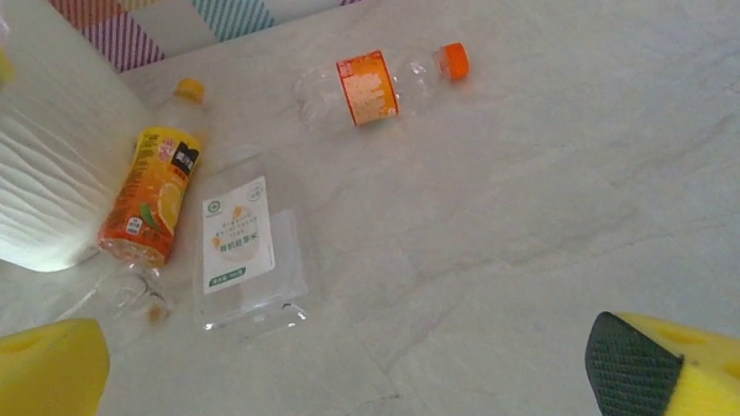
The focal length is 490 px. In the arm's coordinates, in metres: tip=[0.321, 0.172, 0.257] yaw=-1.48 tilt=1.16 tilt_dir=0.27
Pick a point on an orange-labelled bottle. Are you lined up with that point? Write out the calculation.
Orange-labelled bottle: at (155, 188)
Where the gripper would land if it went straight down: below the image
Gap right in the image ≈ -0.263 m
Gap up in the image ≈ 0.224 m
Image right, in the arm's axes = (cos(yaw), sin(yaw)) = (cos(-1.48), sin(-1.48)) = (0.091, -0.996)
Image up, in the arm's axes = (-sin(yaw), cos(yaw)) = (0.996, 0.091)
Move = gap right * image right + gap up * image up = -0.263 * (0.091, -0.996) + 0.224 * (0.996, 0.091) = (0.199, 0.282) m
Goal = tip + move = (0.321, 0.172) + (0.199, 0.282) = (0.520, 0.454) m
Distance to move = sqrt(0.199^2 + 0.282^2) = 0.345 m
Lined up (within 0.02 m)? 0.345 >= 0.02, so no
